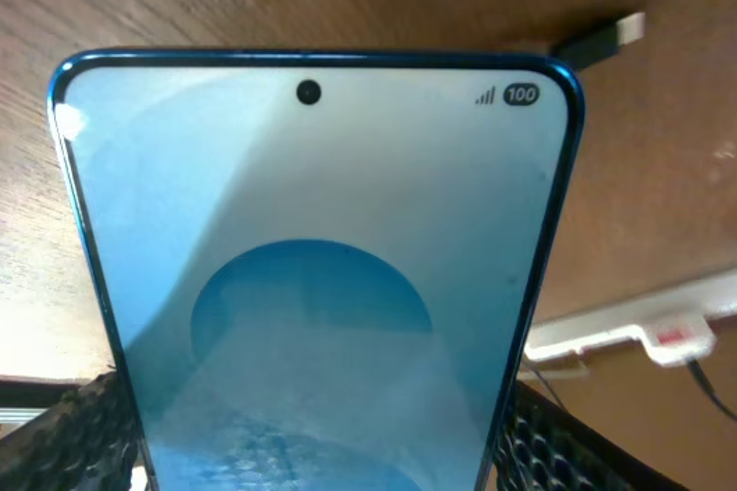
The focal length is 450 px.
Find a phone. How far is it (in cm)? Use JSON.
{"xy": [317, 191], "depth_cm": 7.0}
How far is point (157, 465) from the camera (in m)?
0.097
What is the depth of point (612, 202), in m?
0.237
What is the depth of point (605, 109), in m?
0.167
